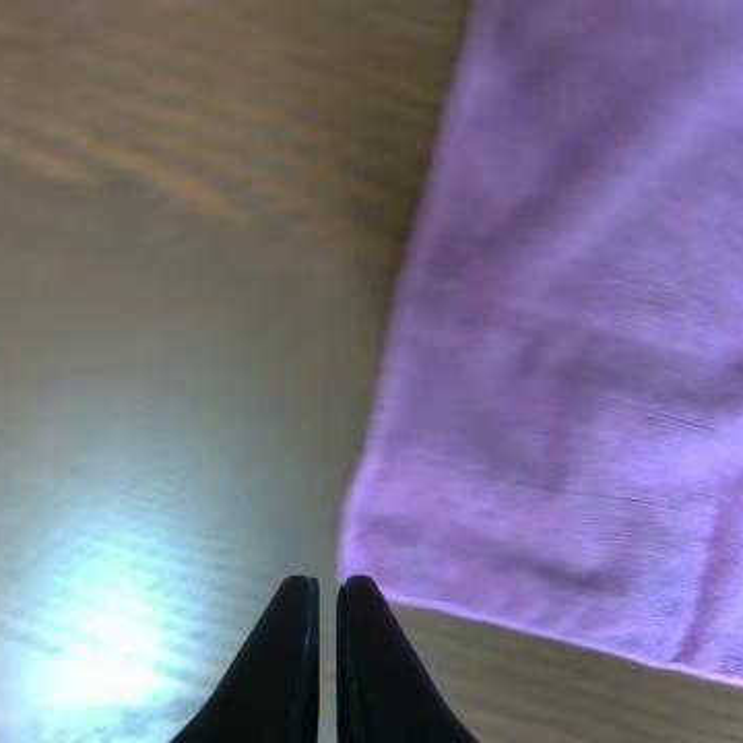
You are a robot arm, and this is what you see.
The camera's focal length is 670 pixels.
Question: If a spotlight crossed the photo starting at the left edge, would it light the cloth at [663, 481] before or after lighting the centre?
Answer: after

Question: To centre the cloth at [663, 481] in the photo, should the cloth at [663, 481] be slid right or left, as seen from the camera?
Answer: left

